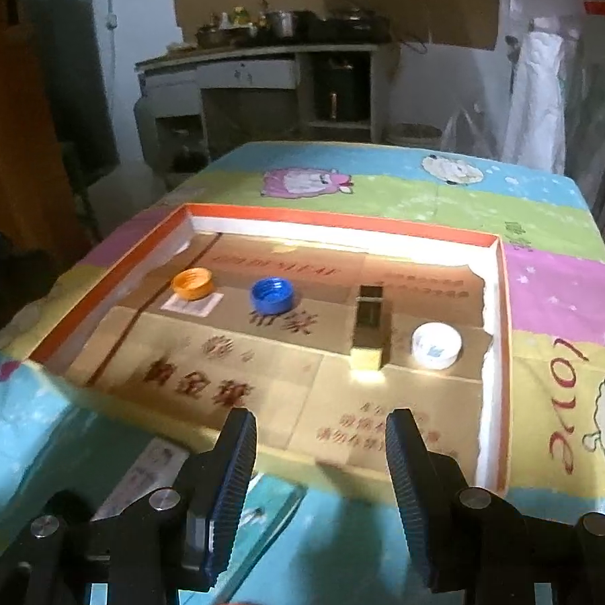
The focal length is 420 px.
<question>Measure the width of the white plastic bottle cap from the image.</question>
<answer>~32 millimeters</answer>
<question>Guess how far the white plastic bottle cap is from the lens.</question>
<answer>~250 millimeters</answer>
